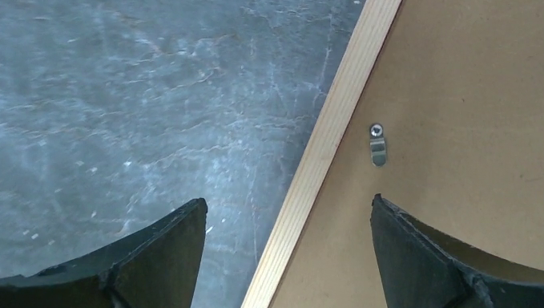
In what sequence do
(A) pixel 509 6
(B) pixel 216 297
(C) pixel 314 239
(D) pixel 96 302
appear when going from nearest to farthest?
(D) pixel 96 302
(A) pixel 509 6
(C) pixel 314 239
(B) pixel 216 297

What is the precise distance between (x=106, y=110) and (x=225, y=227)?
0.347 feet

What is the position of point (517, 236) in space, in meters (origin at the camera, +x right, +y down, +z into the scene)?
(0.139, 0.046, 0.184)

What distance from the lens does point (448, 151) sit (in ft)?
0.603

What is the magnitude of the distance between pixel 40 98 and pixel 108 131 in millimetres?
51

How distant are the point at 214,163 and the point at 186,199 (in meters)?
0.032

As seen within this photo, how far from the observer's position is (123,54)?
21.5 centimetres

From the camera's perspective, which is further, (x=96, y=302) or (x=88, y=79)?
(x=88, y=79)

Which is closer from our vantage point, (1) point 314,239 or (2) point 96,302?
(2) point 96,302

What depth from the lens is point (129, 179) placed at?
0.232m

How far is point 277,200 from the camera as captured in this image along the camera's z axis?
0.214 meters

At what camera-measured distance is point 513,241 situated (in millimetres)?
185

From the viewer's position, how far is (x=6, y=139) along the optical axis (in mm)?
248

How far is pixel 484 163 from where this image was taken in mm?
181

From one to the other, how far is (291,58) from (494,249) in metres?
0.159

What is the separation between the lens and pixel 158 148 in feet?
0.732

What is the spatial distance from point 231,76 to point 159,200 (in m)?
0.094

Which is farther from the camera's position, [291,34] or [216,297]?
[216,297]

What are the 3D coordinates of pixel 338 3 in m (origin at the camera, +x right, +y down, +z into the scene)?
(0.035, -0.079, 0.183)

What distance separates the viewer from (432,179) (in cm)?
18.9

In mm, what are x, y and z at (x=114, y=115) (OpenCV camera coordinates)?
(-99, -24, 225)

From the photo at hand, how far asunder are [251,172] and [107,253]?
128 mm

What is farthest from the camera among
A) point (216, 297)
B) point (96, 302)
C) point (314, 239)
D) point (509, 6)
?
point (216, 297)
